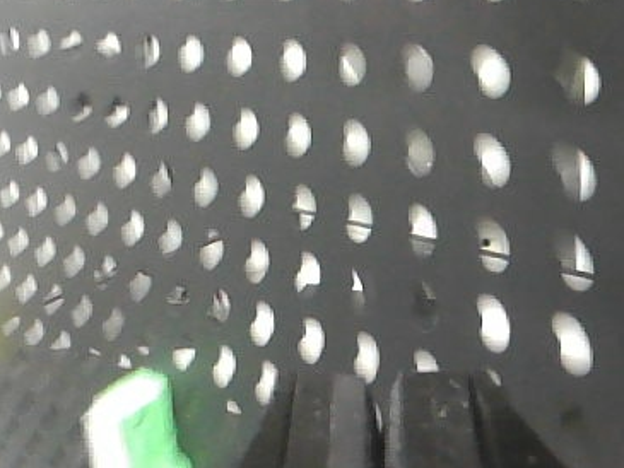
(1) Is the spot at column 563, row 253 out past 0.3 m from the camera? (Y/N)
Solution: N
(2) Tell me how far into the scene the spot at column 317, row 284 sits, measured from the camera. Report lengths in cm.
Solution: 19.4 cm from the camera.
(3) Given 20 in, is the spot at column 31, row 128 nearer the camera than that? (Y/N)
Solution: Y
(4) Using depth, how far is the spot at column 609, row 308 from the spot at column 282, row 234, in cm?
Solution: It's about 7.9 cm.
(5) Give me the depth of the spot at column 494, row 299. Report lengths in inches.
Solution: Close to 6.4 in.
